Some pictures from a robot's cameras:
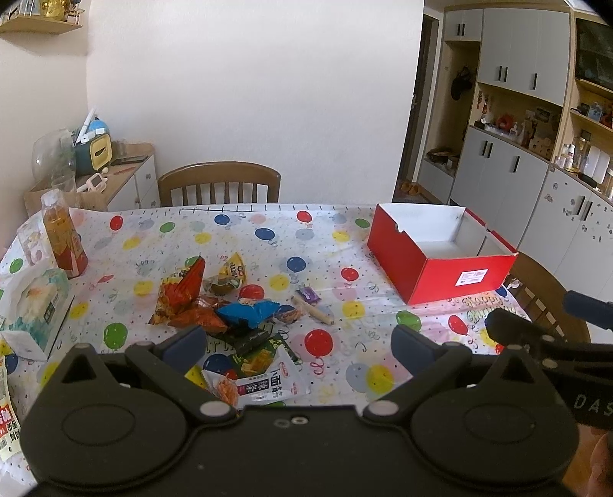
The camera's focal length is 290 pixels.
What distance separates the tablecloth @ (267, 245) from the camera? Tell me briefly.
Maybe 61 cm.
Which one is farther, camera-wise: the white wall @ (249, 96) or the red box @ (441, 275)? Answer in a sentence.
That would be the white wall.
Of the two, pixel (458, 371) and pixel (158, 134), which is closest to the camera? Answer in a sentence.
Pixel (458, 371) is nearer.
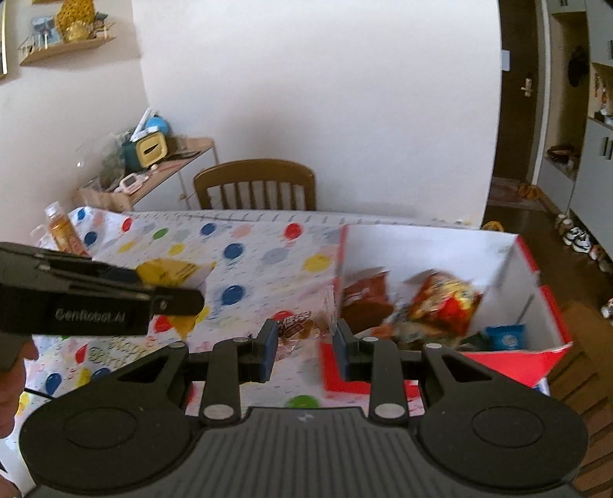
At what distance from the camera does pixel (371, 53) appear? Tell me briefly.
Approximately 92 cm.
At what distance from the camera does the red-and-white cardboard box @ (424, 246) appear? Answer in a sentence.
That's 41 cm.
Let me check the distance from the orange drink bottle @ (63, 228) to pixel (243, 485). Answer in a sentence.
I get 76 cm.
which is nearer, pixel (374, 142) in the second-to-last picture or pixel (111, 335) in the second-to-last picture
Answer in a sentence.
Pixel (111, 335) in the second-to-last picture sits closer.
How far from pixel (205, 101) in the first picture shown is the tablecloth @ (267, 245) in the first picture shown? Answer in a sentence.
They're about 90 cm apart.
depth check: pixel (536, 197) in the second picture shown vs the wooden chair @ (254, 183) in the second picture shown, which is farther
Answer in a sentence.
Pixel (536, 197) in the second picture shown is further away.
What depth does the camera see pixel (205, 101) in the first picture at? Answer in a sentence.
The camera is 108 cm from pixel (205, 101) in the first picture.
